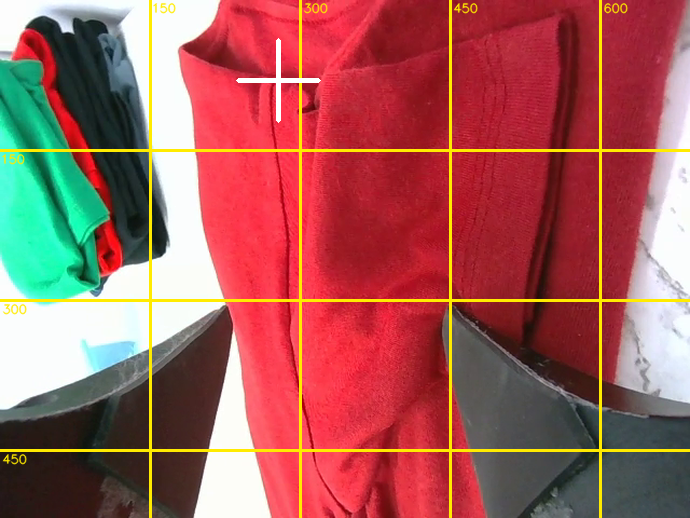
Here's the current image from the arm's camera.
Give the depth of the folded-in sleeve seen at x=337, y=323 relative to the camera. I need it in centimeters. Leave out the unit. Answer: 15.3
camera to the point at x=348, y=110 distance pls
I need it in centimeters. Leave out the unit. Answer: 13.1
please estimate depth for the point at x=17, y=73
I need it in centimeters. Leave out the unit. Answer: 36.0
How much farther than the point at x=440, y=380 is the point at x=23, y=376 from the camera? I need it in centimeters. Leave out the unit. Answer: 47.3
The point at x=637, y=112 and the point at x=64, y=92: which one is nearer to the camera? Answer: point at x=637, y=112
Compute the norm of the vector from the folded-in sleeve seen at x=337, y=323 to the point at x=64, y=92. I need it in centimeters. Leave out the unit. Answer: 38.7
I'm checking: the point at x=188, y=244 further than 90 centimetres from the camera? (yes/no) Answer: No
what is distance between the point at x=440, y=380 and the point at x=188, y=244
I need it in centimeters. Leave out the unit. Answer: 29.3
